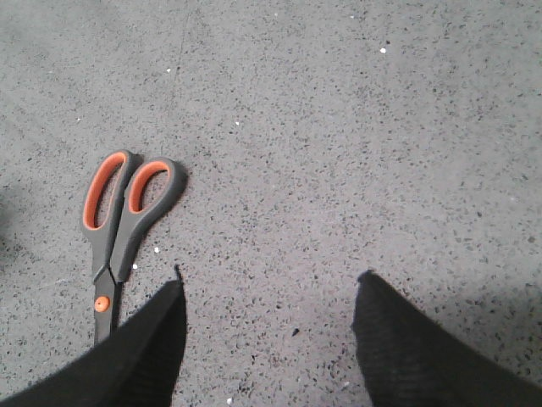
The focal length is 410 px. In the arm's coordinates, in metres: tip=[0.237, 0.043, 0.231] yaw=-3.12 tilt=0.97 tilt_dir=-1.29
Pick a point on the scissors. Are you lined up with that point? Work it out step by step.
Scissors: pixel (115, 239)
Where the gripper would land if it went straight down: (359, 371)
Offset right in the picture ~ -0.153 m
Offset up in the picture ~ 0.094 m
Picture right, in the arm's axes = (cos(yaw), sin(yaw)) = (cos(-3.12), sin(-3.12)) = (-1.000, -0.022)
Picture up, in the arm's axes = (-sin(yaw), cos(yaw)) = (0.022, -1.000)
Move = offset right * picture right + offset up * picture up = -0.153 * (-1.000, -0.022) + 0.094 * (0.022, -1.000) = (0.155, -0.091) m
New position = tip + move = (0.237, 0.043) + (0.155, -0.091) = (0.392, -0.048) m
Length of the move = sqrt(0.155**2 + (-0.091)**2) = 0.180 m
Lined up (within 0.02 m)? 0.180 >= 0.02, so no
